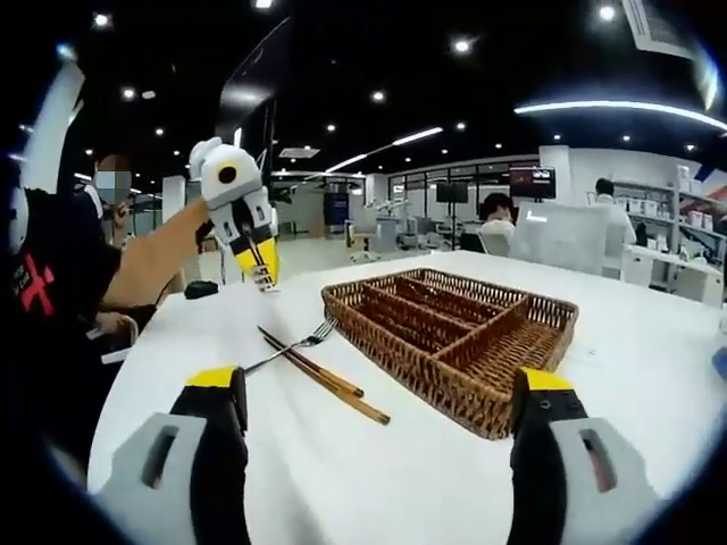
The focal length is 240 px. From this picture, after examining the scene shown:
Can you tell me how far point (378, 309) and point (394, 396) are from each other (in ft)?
0.617

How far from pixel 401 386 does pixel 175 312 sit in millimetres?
480

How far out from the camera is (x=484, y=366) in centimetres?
24.0

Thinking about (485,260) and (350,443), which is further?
(485,260)

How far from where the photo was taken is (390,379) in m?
0.258

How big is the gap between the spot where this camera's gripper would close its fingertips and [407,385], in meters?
0.123

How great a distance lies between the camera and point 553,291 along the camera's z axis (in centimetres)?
49.2

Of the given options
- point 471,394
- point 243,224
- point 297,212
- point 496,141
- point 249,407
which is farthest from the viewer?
point 297,212

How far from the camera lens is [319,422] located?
0.184m

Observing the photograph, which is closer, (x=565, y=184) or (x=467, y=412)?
(x=467, y=412)

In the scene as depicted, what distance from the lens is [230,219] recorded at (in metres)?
0.243

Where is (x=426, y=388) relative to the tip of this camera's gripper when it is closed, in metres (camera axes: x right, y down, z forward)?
(0.037, 0.063, 0.075)

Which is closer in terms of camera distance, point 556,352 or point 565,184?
point 556,352

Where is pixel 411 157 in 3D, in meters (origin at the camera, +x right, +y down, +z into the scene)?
(0.894, -2.627, 5.463)

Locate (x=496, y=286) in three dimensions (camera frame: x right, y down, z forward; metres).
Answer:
(0.217, 0.040, 0.391)

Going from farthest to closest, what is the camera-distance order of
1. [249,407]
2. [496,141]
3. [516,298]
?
[496,141], [516,298], [249,407]

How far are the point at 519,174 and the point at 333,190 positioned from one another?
14.119ft

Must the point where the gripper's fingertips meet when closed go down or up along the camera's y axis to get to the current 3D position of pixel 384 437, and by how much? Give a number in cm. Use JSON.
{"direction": "down", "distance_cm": 9.6}

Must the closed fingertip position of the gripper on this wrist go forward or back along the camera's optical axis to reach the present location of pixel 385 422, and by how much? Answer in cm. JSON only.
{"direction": "forward", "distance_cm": 5.6}

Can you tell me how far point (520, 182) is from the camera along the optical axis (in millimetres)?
2438

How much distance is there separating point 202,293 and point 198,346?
27.2 centimetres

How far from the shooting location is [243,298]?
501mm

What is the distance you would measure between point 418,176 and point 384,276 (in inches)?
221.44

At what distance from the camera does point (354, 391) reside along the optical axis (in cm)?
21.9

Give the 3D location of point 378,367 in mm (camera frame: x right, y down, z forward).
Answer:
(4, 129, 281)

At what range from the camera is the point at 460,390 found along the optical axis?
0.551 ft

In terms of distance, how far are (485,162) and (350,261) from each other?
12.947 ft
